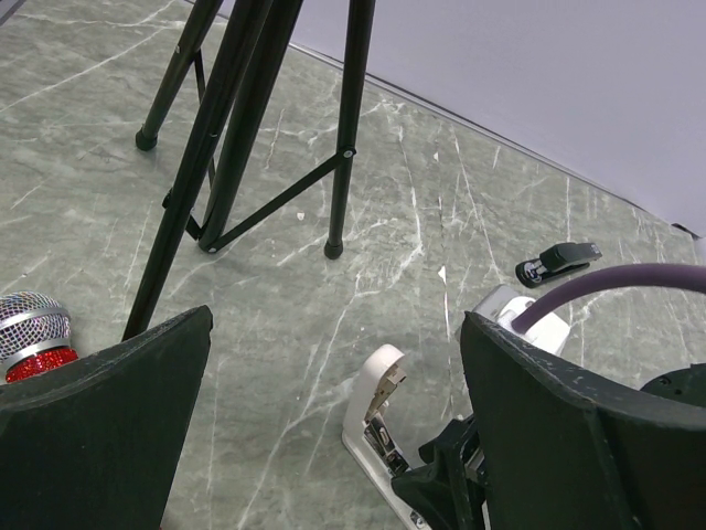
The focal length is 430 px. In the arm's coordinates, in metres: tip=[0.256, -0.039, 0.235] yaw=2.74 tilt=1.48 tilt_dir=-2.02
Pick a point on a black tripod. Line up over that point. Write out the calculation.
Black tripod: at (260, 24)
Spot straight below the gripper: (215, 442)
Offset right in the picture ≈ -0.047 m, ignoring height (the point only appears right of the landing spot because of the viewpoint)
Offset up in the picture ≈ 0.121 m
Picture right, in the arm's axes = (cos(yaw), sin(yaw)) = (cos(2.74), sin(2.74)) = (-0.920, 0.391)
Picture up, in the arm's axes = (-sin(yaw), cos(yaw)) = (-0.391, -0.920)
Move = offset right × picture right + offset up × picture up = -0.047 × (-0.920, 0.391) + 0.121 × (-0.391, -0.920) = (-0.004, -0.130) m
Target = tip + move = (0.256, -0.039) + (-0.004, -0.130) = (0.252, -0.169) m
Length of the move = √((-0.004)² + (-0.130)²) = 0.130 m
Lined up already (within 0.02 m)? 0.130 ≥ 0.02, so no
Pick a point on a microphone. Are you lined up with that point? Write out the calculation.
Microphone: at (35, 328)
Spot straight below the gripper: (215, 442)
Offset right in the picture ≈ -0.127 m
Offset up in the picture ≈ 0.047 m
Picture right, in the arm's axes = (cos(yaw), sin(yaw)) = (cos(2.74), sin(2.74)) = (-0.920, 0.391)
Picture up, in the arm's axes = (-sin(yaw), cos(yaw)) = (-0.391, -0.920)
Move = offset right × picture right + offset up × picture up = -0.127 × (-0.920, 0.391) + 0.047 × (-0.391, -0.920) = (0.098, -0.093) m
Target = tip + move = (0.256, -0.039) + (0.098, -0.093) = (0.354, -0.132) m
Length of the move = √(0.098² + (-0.093)²) = 0.135 m
Lined up (within 0.02 m)? 0.135 ≥ 0.02, so no
